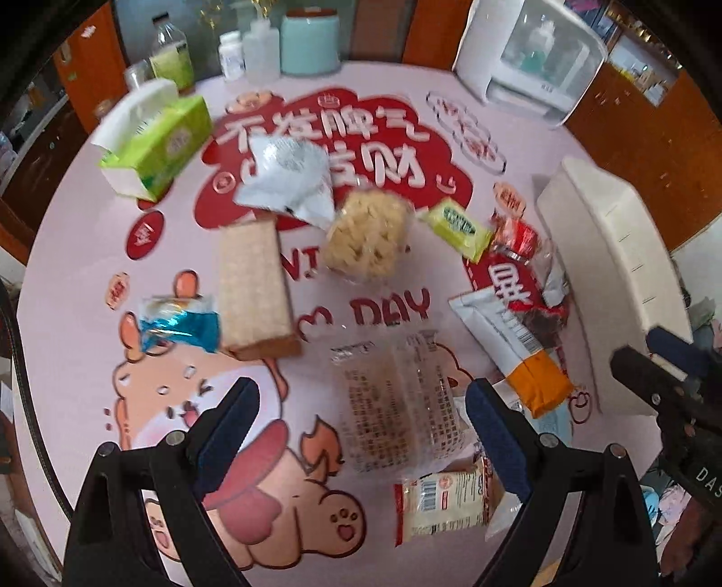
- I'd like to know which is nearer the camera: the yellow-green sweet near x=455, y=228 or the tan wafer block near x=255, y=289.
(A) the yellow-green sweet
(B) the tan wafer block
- (B)
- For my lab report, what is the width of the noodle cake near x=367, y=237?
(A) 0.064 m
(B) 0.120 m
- (A)
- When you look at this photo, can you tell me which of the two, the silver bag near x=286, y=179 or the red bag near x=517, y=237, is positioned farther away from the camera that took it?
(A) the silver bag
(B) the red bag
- (B)
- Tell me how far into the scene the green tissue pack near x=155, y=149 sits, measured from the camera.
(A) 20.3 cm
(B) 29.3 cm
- (A)
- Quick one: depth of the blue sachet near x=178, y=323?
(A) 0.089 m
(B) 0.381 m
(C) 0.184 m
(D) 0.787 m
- (C)
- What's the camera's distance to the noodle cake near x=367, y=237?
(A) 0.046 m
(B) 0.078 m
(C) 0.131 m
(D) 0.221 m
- (D)
